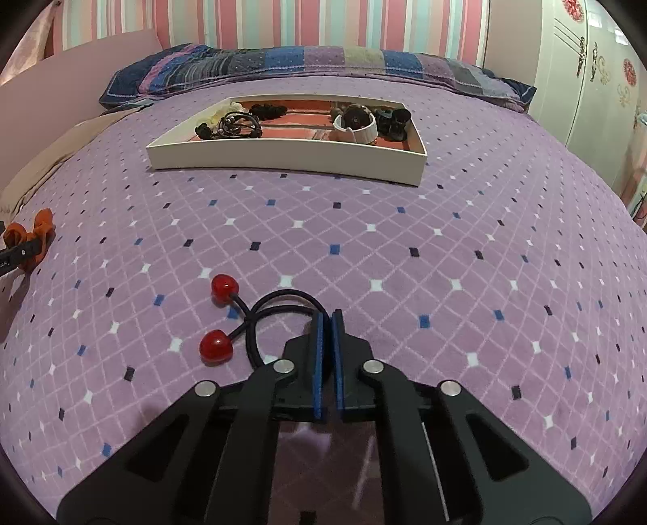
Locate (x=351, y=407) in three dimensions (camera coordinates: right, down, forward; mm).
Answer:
(8, 43, 62)

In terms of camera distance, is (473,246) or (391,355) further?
(473,246)

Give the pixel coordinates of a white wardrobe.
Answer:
(586, 69)

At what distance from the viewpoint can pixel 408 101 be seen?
48.9 centimetres

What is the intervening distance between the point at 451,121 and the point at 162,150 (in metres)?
0.514

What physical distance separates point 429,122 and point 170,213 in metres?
0.441

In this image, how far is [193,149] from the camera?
23.3cm

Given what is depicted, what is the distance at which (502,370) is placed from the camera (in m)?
0.100

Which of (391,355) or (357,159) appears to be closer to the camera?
(391,355)

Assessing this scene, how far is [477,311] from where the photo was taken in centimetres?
12.7

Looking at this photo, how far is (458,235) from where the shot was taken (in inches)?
6.90

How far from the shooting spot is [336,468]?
75 millimetres

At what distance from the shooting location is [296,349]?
9.0 centimetres

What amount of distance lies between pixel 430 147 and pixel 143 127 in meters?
0.653

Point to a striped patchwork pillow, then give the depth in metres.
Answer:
(283,65), 0.771 metres

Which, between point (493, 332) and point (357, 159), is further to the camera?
point (357, 159)

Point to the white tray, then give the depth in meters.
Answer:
(283, 156), 0.227 meters

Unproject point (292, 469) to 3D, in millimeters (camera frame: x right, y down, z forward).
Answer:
(-12, 88, 75)

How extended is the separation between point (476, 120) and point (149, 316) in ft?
2.319

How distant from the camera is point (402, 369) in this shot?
10.7 cm
